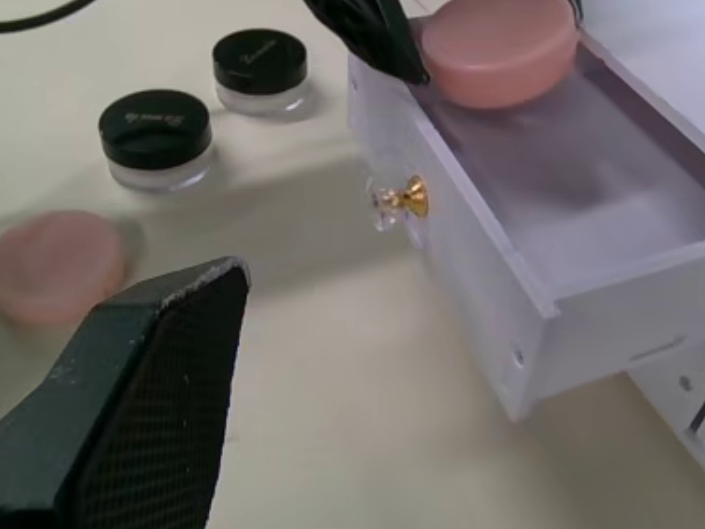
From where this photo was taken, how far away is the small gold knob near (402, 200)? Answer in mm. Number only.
242
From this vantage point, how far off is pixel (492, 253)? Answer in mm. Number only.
195
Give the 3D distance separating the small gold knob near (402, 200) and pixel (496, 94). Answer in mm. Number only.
46
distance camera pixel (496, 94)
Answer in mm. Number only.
229
